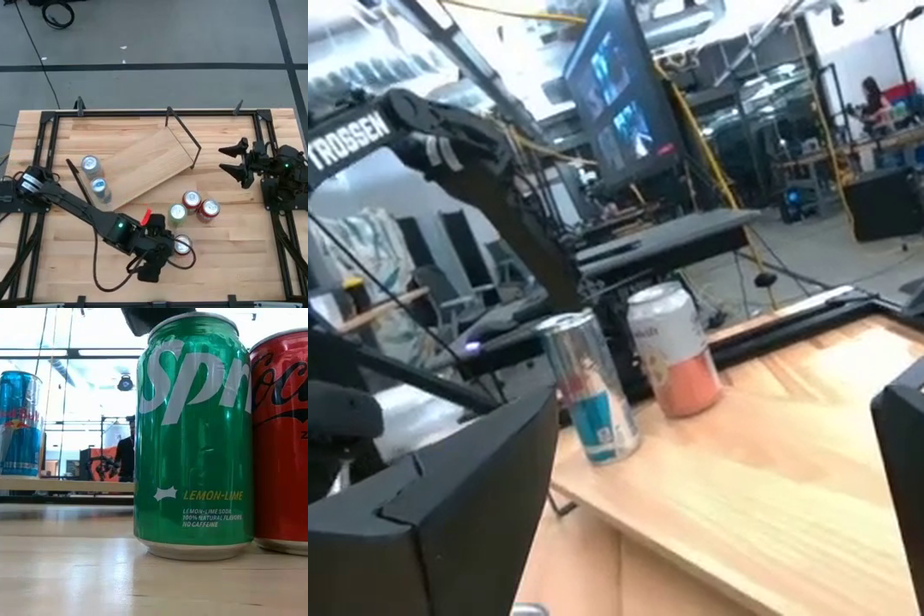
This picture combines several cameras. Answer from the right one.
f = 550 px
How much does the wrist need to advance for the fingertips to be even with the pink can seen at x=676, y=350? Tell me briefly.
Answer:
382 millimeters ahead.
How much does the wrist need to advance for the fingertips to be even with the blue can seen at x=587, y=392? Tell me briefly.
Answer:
329 millimeters ahead.
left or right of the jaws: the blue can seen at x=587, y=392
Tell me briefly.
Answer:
Left, as far as I can tell.
